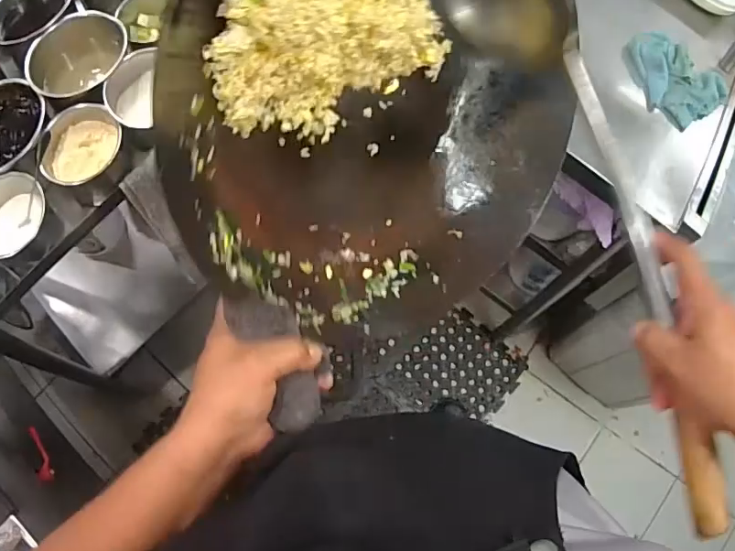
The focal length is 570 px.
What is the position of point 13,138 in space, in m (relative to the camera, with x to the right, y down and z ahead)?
(-0.480, -0.168, 0.641)

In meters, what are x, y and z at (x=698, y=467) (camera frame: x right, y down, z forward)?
(0.215, 0.135, 0.311)

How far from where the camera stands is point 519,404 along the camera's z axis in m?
1.44

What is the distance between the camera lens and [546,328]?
138.7cm

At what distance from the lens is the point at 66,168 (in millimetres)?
645

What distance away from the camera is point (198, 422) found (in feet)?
1.19

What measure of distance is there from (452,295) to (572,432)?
3.486 ft

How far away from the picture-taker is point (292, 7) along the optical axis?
0.37 m

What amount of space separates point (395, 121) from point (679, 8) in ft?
2.20

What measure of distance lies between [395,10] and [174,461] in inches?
15.29

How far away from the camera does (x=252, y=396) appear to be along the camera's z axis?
1.221ft

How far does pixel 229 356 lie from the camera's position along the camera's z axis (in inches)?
14.87

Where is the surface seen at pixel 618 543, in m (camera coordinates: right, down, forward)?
(0.133, 0.149, 0.257)

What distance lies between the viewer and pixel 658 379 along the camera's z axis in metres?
0.33

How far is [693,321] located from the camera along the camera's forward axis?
0.31 metres

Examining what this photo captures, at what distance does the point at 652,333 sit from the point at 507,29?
29.8 cm
